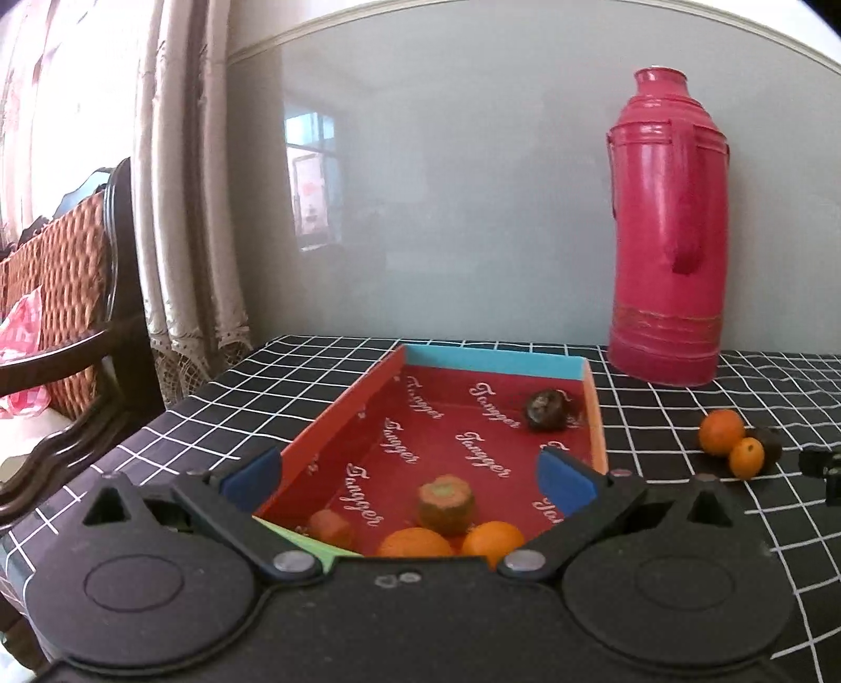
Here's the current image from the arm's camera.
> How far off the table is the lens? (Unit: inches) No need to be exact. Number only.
7
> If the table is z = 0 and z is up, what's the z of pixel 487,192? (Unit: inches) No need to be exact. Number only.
8
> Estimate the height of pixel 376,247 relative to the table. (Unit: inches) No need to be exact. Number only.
5
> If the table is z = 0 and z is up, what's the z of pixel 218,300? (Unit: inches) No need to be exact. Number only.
3
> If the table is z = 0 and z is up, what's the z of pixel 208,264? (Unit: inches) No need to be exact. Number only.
5
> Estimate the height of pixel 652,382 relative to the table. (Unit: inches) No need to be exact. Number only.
0
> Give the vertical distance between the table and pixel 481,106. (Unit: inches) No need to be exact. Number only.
13
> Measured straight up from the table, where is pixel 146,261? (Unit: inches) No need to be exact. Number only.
6
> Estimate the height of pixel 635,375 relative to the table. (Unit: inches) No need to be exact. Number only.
0
